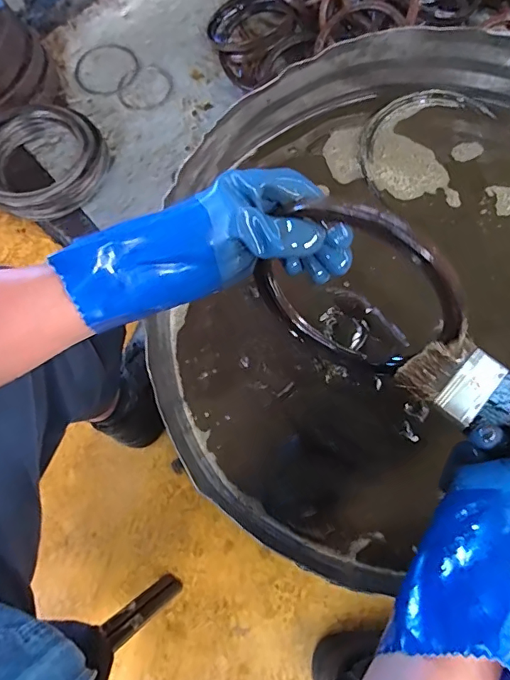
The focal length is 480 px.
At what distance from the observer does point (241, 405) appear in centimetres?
49.9

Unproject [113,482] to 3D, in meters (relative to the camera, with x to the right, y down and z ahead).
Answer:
(-0.224, 0.228, 0.802)

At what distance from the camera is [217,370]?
1.675 ft

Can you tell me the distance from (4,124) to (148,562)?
2.548ft

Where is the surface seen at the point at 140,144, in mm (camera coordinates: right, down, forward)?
(-213, -370, 917)

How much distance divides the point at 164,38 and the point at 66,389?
85.3cm

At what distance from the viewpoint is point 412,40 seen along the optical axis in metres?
0.505

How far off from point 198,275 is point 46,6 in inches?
38.48

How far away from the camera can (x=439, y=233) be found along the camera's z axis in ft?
1.723

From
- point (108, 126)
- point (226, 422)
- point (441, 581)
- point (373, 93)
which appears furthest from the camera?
point (108, 126)

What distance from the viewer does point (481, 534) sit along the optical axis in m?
0.290

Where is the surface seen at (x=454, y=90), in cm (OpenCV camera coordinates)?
(24.3, -30.4, 55.8)

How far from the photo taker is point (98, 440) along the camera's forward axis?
826 millimetres

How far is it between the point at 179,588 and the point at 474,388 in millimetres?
582

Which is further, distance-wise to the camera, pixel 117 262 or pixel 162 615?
pixel 162 615

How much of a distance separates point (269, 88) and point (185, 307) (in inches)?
9.82

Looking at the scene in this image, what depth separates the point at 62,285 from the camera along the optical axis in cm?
34.8

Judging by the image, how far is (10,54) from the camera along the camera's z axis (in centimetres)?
84.2

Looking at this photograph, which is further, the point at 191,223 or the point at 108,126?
the point at 108,126

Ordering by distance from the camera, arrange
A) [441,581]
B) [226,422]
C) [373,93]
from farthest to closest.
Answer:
[373,93] > [226,422] > [441,581]

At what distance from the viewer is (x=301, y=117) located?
572mm

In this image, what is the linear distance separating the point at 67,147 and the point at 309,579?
2.800 ft

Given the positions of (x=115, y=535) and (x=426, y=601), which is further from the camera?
(x=115, y=535)
